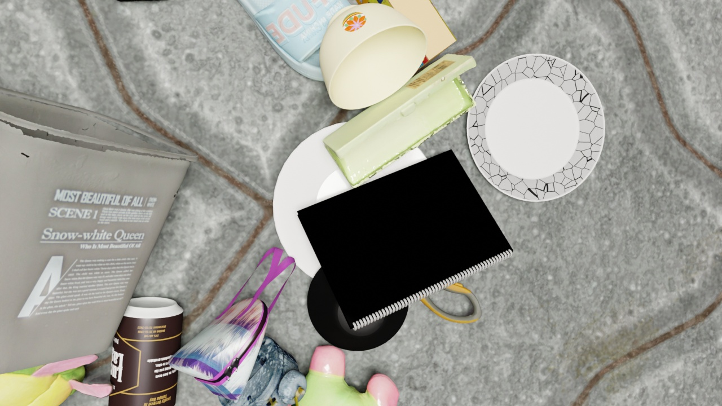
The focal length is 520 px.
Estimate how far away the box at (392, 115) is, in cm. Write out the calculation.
Endpoints: (334, 160), (475, 64)
Actual size ≈ 20.2 cm
Apparent size = sqrt((475 - 334)^2 + (160 - 64)^2) = 171 px
Distance from the camera = focal length * actual size / apparent size = 520 * 20.2 / 171 = 61.4 cm
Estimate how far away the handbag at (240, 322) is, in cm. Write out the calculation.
Endpoints: (282, 249), (199, 381)
Actual size ≈ 17.5 cm
Apparent size = sqrt((282 - 199)^2 + (381 - 249)^2) = 156 px
Distance from the camera = focal length * actual size / apparent size = 520 * 17.5 / 156 = 58.3 cm
